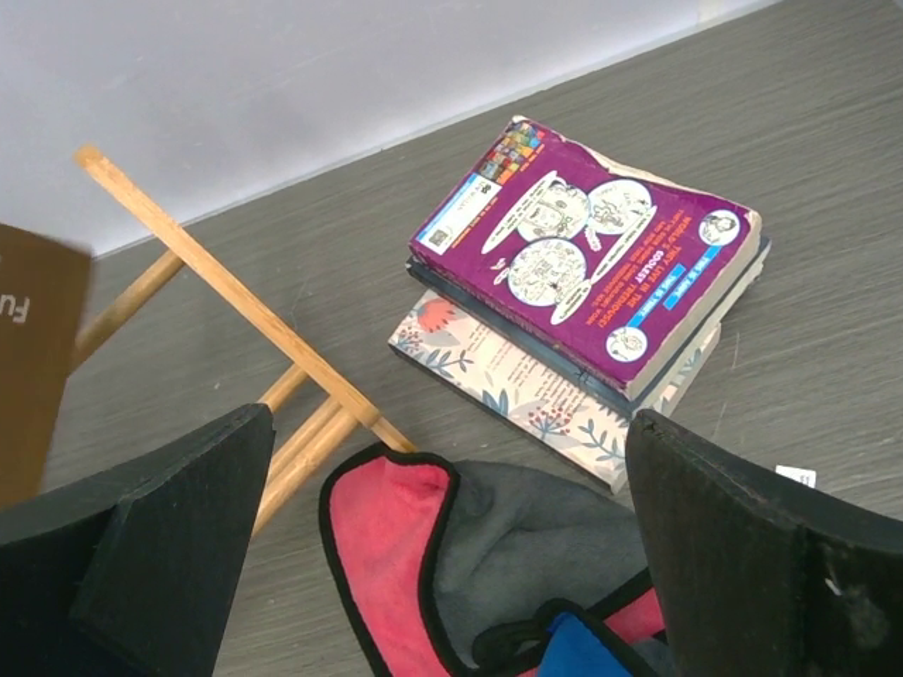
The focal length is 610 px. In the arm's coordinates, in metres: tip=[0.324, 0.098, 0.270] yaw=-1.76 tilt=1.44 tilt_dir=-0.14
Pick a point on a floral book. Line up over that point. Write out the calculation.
Floral book: pixel (440, 339)
Going straight down, the gripper lands at: (585, 590)
Error right in the image: about -0.085 m
Error up in the image: about 0.176 m
Image right, in the arm's axes = (cos(yaw), sin(yaw)) = (cos(-1.76), sin(-1.76)) = (-0.188, -0.982)
Image up, in the arm's axes = (-sin(yaw), cos(yaw)) = (0.982, -0.188)
Move = error right * image right + error up * image up = -0.085 * (-0.188, -0.982) + 0.176 * (0.982, -0.188) = (0.189, 0.050) m
Target = tip + move = (0.324, 0.098) + (0.189, 0.050) = (0.513, 0.148) m
Distance to move = sqrt(0.189^2 + 0.050^2) = 0.196 m
Lined up to begin with (within 0.02 m)? 0.196 >= 0.02, so no
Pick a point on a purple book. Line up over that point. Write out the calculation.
Purple book: pixel (603, 253)
Going straight down, the gripper lands at: (585, 590)
Error right in the image: about 0.039 m
Error up in the image: about 0.190 m
Image right, in the arm's axes = (cos(yaw), sin(yaw)) = (cos(-1.76), sin(-1.76)) = (-0.188, -0.982)
Image up, in the arm's axes = (-sin(yaw), cos(yaw)) = (0.982, -0.188)
Move = error right * image right + error up * image up = 0.039 * (-0.188, -0.982) + 0.190 * (0.982, -0.188) = (0.179, -0.074) m
Target = tip + move = (0.324, 0.098) + (0.179, -0.074) = (0.503, 0.024) m
Distance to move = sqrt(0.179^2 + (-0.074)^2) = 0.194 m
Lined up to begin with (within 0.02 m)? 0.194 >= 0.02, so no
